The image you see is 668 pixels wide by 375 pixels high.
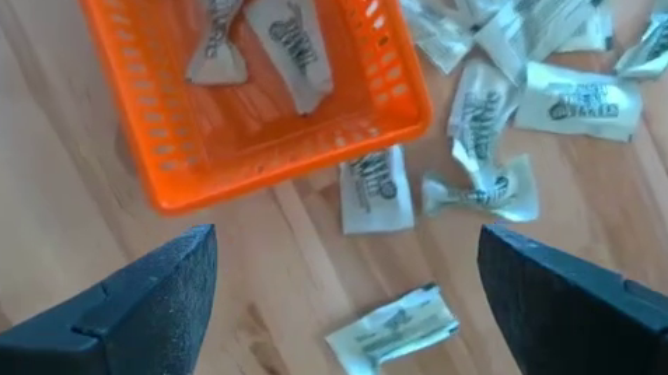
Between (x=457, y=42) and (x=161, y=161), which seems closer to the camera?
(x=161, y=161)

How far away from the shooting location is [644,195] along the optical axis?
0.792 ft

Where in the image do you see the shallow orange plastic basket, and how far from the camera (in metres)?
(395, 108), 0.197 metres

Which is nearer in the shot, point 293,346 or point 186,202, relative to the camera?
point 186,202

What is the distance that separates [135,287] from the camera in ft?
0.238

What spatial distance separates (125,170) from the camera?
0.225 meters

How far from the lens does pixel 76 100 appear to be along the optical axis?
220 millimetres

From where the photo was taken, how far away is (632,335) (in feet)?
0.215

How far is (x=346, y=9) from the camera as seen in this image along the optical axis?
218 mm

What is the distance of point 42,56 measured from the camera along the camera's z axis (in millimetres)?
217

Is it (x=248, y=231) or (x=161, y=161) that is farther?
(x=248, y=231)

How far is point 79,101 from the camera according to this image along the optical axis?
22.0 cm

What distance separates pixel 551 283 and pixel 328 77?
16.2 centimetres

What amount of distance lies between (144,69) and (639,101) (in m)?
0.240

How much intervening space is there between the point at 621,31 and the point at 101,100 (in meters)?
0.265

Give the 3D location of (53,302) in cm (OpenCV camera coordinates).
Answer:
(-14.5, 6.0, 22.9)

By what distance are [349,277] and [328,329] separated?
0.029 meters

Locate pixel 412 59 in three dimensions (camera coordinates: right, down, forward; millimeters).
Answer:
(30, -50, 176)
